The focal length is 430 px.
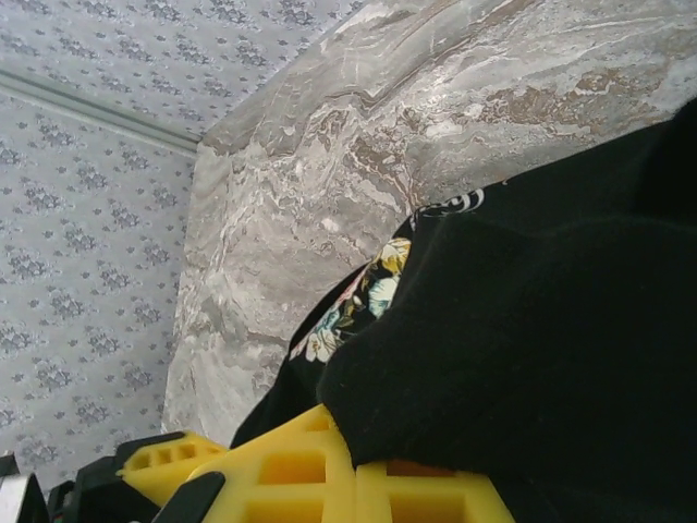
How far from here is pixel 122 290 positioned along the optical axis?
0.767m

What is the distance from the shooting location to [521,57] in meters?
0.315

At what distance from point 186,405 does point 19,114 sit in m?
0.553

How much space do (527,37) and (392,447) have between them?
338mm

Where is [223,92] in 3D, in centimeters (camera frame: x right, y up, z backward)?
(-21.3, 28.7, -71.4)

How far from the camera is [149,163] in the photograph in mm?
829

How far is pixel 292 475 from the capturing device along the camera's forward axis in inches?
2.87

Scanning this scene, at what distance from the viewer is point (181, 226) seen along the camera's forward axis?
33.64 inches

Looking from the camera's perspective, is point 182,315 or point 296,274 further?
point 182,315

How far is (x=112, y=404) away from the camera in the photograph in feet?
2.407

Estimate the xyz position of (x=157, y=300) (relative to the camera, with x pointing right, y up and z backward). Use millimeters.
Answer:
(-366, -73, -805)

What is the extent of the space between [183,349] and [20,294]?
266 millimetres

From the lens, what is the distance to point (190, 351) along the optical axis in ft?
2.242

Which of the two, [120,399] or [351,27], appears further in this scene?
[120,399]

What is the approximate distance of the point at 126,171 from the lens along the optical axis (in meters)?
0.798

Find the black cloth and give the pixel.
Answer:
[523,349]

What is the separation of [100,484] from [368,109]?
386 millimetres
